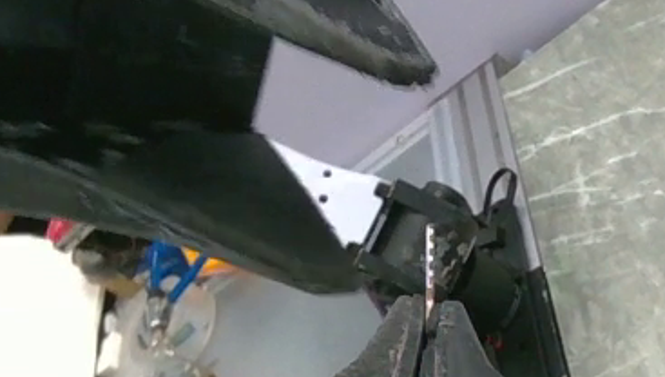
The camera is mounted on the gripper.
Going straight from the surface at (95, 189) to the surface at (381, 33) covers 79 millimeters.
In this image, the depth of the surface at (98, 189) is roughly 189 millimeters.
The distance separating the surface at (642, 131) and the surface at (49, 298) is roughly 2738 millimeters.
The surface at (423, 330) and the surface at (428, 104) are 744 millimeters apart.
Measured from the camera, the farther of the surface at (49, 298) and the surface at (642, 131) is the surface at (49, 298).
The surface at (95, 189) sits 190 millimeters from the camera.
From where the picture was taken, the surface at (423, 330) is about 122 millimeters away.
